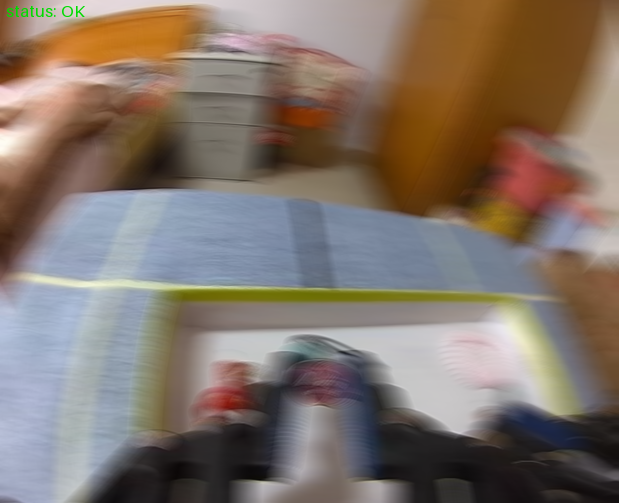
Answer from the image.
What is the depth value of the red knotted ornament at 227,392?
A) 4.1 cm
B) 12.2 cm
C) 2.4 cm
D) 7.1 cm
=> B
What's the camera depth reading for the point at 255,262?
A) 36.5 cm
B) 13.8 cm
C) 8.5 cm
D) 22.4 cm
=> D
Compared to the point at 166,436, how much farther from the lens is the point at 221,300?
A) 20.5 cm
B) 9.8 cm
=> B
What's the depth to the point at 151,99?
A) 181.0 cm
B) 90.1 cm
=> B
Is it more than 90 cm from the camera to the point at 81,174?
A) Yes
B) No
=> B
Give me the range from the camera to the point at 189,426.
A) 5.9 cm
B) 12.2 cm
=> B
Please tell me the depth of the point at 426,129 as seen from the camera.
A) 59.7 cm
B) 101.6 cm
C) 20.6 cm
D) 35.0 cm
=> B
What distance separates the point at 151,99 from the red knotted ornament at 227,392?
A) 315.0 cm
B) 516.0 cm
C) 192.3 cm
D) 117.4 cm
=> D
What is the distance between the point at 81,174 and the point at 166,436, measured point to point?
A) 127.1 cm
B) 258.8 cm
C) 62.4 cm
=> C
